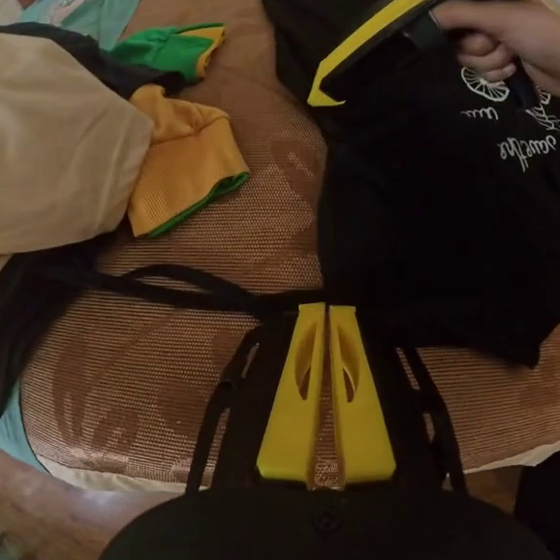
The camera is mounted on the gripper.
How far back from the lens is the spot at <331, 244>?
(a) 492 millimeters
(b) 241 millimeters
b

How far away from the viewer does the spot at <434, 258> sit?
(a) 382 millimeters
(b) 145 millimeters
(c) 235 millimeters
c

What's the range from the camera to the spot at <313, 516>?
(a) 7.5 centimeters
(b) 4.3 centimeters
b

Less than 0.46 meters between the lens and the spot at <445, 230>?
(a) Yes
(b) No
a

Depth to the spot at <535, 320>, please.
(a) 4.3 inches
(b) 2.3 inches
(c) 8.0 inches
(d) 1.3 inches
c

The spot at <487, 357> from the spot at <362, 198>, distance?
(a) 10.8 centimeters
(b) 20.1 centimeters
b

